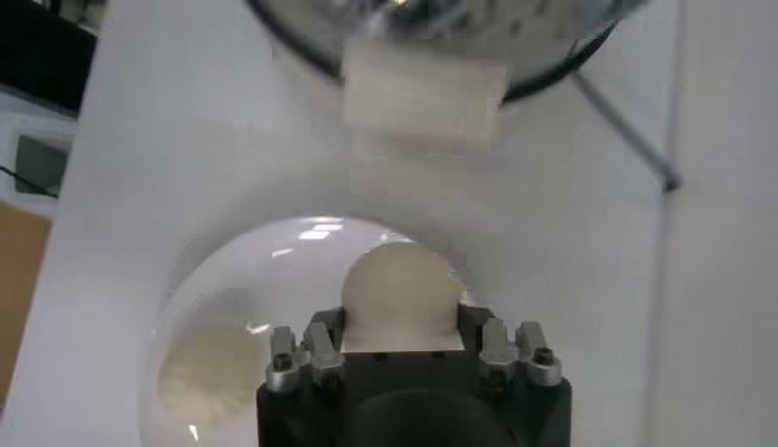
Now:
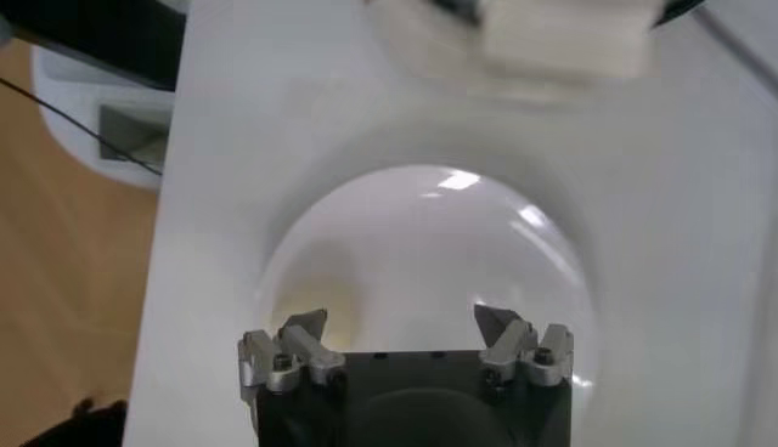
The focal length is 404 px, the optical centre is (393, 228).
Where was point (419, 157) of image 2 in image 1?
[328, 202]
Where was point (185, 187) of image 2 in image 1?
[83, 227]
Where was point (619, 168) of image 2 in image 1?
[514, 217]
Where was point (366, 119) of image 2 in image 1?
[276, 165]
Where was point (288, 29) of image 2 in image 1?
[202, 76]
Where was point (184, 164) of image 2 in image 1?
[83, 203]
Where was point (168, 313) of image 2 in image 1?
[51, 361]
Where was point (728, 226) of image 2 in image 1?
[611, 272]
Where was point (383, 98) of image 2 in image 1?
[294, 146]
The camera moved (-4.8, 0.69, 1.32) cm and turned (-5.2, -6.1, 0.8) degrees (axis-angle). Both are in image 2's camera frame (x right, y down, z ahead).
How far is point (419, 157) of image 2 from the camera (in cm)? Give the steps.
Same point in image 1: (328, 202)
Lens distortion: small
With the camera's turn undone = (328, 202) rotated by (5.2, 6.1, -0.8) degrees = (371, 166)
Disparity in x = 371 - 419 = -48 px
Pixels from centre = 371 - 393 = -22 px
Depth = (focal length × move right - pixels from centre × move ahead) / disparity = (404 × (-4.8) - (-22) × 1.32) / (-48) = (-1939.2 - (-29.04)) / (-48) = -1910.16 / (-48) = 39.8 cm
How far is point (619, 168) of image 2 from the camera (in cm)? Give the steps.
Same point in image 1: (514, 217)
Lens distortion: small
With the camera's turn undone = (514, 217) rotated by (5.2, 6.1, -0.8) degrees = (563, 177)
Disparity in x = 563 - 619 = -56 px
Pixels from centre = 563 - 393 = 170 px
Depth = (focal length × move right - pixels from centre × move ahead) / disparity = (404 × (-4.8) - 170 × 1.32) / (-56) = (-1939.2 - 224.4) / (-56) = -2163.6 / (-56) = 38.6 cm
